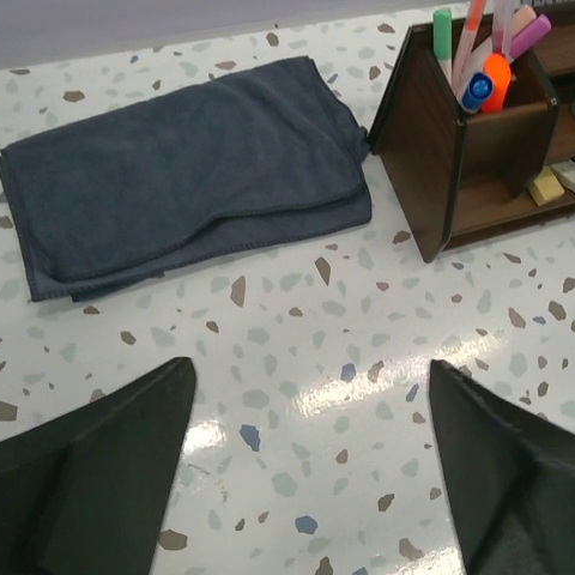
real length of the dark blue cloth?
Looks like 31.2 cm.
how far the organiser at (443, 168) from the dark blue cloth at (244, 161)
Roughly 18.2 cm.
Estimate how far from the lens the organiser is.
Depth: 33.7 cm.
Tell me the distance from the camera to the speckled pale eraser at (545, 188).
Maybe 39.0 cm.
